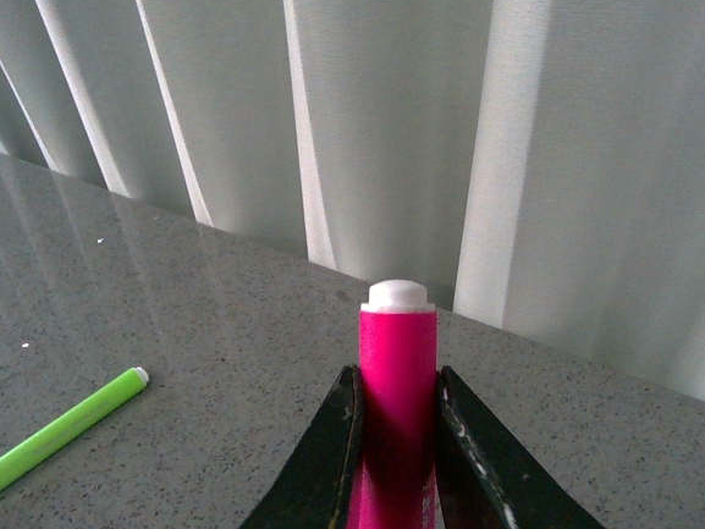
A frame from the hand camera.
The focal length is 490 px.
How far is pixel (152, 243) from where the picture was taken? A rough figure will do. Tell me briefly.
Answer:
It's about 487mm away.
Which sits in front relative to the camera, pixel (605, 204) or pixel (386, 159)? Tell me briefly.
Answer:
Pixel (605, 204) is in front.
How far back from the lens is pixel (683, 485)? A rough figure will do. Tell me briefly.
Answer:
The depth is 250mm.
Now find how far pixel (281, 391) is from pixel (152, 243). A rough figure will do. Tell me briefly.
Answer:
About 253mm, straight-line.
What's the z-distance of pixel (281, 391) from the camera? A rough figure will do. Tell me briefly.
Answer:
It's roughly 318mm from the lens.
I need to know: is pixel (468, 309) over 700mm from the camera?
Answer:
nope
